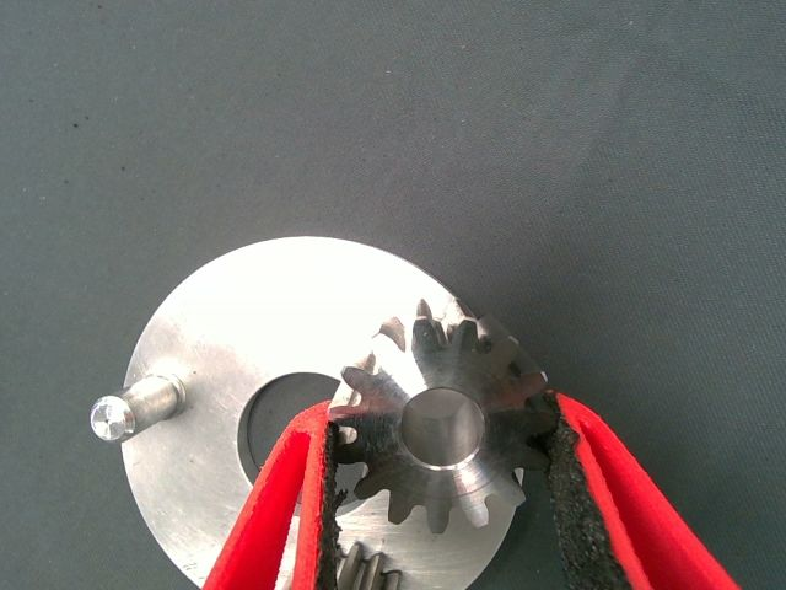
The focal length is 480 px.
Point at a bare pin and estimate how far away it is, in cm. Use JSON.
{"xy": [128, 408], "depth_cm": 13.6}
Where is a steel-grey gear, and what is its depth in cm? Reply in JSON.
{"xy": [425, 355], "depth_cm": 8.5}
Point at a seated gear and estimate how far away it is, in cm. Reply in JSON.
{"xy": [362, 568], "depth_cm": 15.1}
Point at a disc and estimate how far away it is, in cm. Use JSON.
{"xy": [220, 355], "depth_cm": 15.5}
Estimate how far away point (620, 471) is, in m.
0.073
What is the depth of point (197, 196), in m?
0.156
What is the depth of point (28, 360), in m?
0.169
